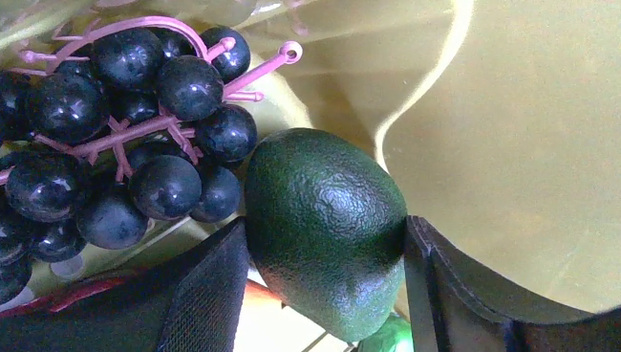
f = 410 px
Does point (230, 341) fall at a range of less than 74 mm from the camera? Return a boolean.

False

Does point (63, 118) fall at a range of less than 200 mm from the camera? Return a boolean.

True

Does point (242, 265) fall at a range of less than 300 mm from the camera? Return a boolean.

True

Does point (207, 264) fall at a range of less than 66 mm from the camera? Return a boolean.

False

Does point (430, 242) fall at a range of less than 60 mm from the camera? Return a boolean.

False

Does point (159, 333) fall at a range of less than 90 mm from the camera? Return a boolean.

True

